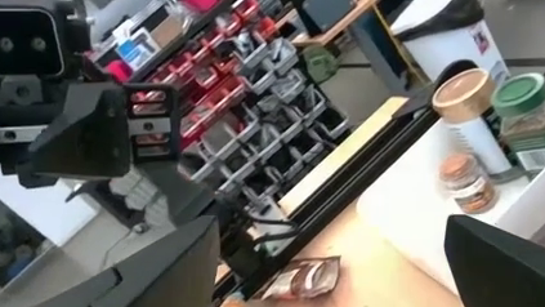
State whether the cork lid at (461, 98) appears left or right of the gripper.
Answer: The answer is right.
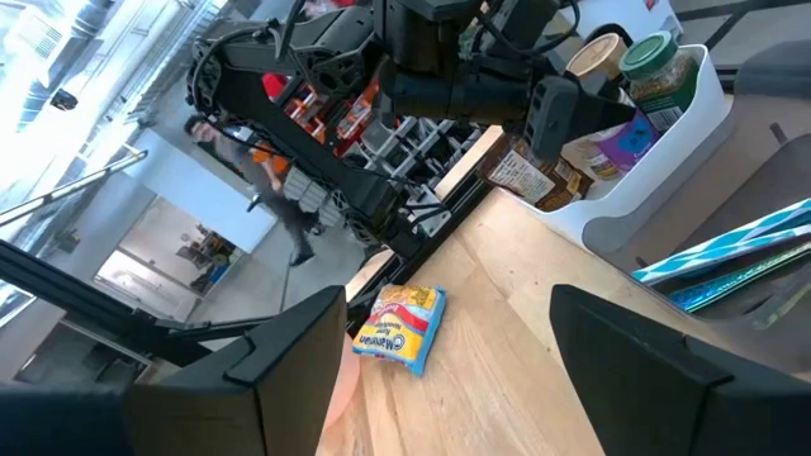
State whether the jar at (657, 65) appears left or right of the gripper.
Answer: The answer is right.
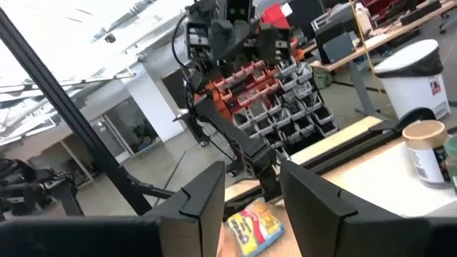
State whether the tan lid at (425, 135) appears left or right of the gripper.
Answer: The answer is right.
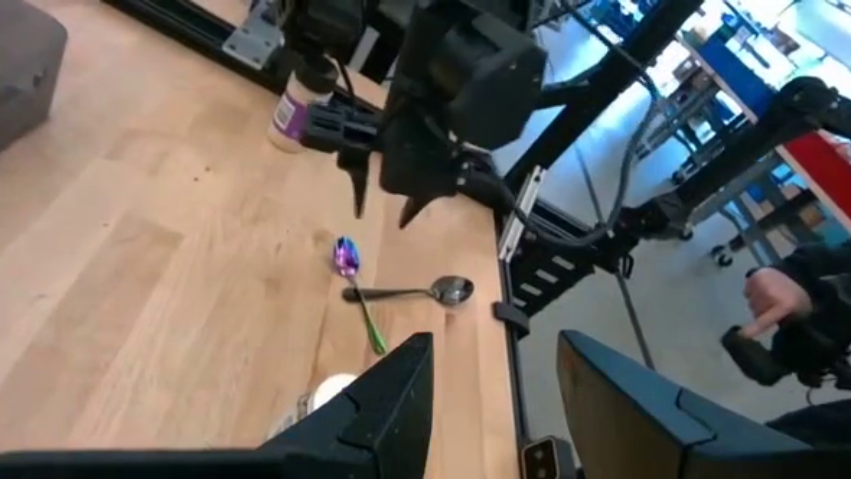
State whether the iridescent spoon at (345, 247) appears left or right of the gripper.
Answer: The answer is left.
